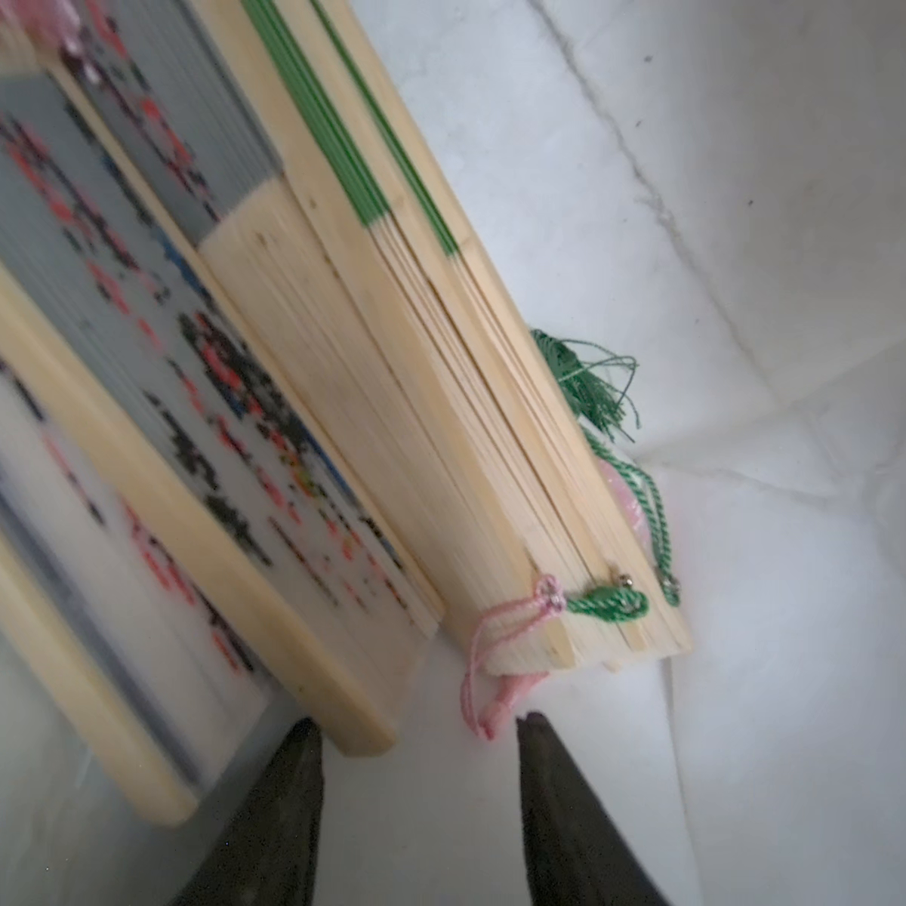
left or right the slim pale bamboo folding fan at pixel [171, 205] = Left
